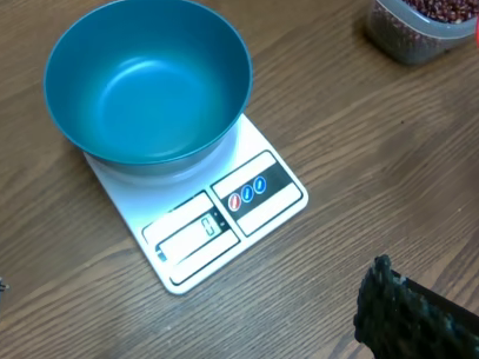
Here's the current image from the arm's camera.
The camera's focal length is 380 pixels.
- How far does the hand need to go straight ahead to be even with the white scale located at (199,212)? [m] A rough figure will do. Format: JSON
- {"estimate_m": 0.21}
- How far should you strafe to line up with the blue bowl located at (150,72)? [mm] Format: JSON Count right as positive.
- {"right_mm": -34}
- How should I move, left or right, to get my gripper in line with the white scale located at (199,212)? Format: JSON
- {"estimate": "right"}
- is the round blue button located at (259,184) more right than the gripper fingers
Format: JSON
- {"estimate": true}
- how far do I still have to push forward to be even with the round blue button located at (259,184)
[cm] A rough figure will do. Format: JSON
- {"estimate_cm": 23}
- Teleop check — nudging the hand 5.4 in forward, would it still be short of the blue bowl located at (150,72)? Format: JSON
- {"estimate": true}
